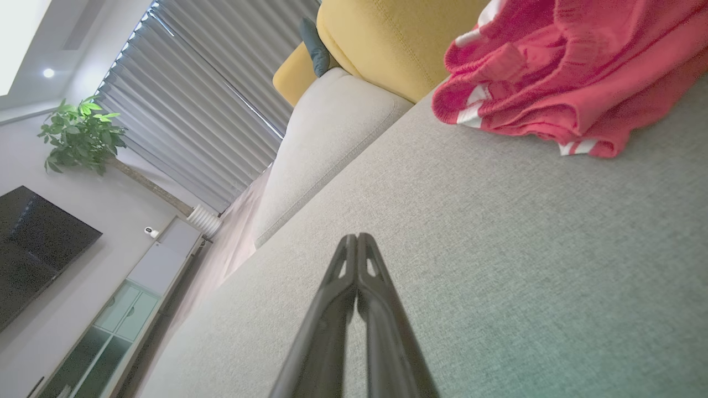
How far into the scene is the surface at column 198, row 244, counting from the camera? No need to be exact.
Approx. 3.00 meters
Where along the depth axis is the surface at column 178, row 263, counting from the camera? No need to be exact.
Approx. 2.64 meters
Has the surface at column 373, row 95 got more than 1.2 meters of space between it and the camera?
No
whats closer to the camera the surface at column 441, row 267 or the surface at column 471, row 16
The surface at column 441, row 267
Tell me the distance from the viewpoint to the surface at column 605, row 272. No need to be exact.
Approx. 0.12 meters
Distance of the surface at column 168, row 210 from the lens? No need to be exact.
Approx. 3.35 meters
